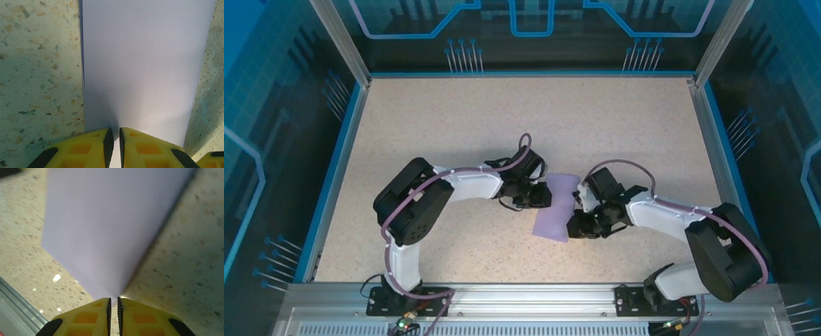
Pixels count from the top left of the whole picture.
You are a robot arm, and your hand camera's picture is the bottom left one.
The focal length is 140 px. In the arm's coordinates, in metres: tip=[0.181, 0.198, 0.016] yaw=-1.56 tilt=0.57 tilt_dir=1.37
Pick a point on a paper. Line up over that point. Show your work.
Paper: at (108, 227)
Spot straight below the gripper: (123, 294)
Offset right in the picture ≈ -0.011 m
Offset up in the picture ≈ 0.049 m
Picture right, in the arm's axes = (cos(yaw), sin(yaw)) = (cos(-1.56), sin(-1.56)) = (0.011, -1.000)
Picture up, in the arm's axes = (-sin(yaw), cos(yaw)) = (1.000, 0.011)
Move = offset right × picture right + offset up × picture up = -0.011 × (0.011, -1.000) + 0.049 × (1.000, 0.011) = (0.049, 0.012) m
Goal = tip + move = (0.181, 0.198) + (0.049, 0.012) = (0.230, 0.210) m
Length of the move = √(0.049² + 0.012²) = 0.050 m
Already lined up (within 0.02 m)? 0.050 ≥ 0.02, so no
